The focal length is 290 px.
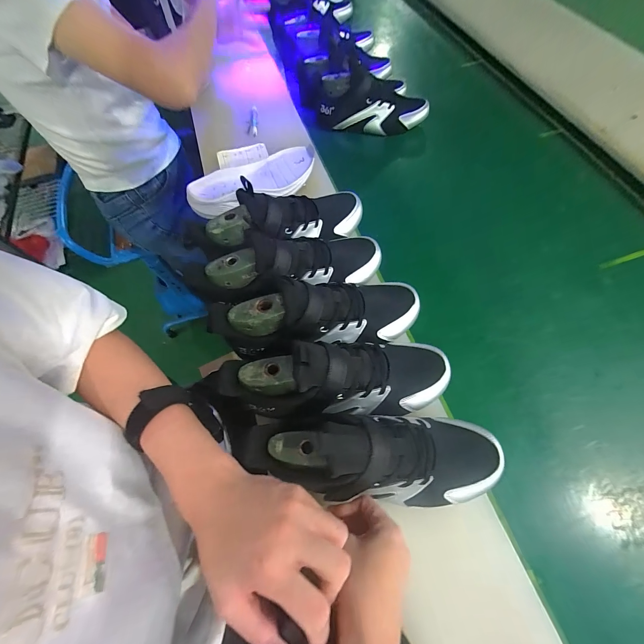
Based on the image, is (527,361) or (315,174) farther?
(315,174)

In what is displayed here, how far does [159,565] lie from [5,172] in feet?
5.835

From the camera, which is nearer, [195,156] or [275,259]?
[275,259]

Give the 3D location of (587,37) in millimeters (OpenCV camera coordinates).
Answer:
(520, -555, 570)

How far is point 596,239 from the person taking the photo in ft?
1.686

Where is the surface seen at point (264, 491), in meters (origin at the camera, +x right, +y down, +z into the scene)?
(-0.047, 0.139, 0.240)

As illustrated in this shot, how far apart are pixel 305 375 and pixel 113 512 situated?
195 millimetres

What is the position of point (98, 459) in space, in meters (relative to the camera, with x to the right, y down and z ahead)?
(-0.189, 0.116, 0.246)

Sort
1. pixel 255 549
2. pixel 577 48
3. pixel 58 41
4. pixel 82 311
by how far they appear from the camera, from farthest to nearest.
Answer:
pixel 577 48 → pixel 58 41 → pixel 82 311 → pixel 255 549

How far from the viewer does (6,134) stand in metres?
1.461

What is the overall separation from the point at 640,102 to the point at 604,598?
32.88 inches

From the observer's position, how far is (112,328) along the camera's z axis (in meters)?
0.312

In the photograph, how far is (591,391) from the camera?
416mm

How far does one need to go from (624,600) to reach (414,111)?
33.61 inches

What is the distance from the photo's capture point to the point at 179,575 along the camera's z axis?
0.259 meters

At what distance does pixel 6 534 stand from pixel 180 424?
0.119 m

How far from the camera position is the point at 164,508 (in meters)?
0.295

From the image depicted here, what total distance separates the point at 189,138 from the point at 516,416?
1.289 metres

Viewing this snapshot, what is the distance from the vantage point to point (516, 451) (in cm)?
39.3

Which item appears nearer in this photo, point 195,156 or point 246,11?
point 246,11

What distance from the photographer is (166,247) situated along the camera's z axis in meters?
0.801

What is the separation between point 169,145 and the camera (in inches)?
28.13

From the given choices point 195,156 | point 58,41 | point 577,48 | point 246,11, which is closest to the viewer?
point 58,41
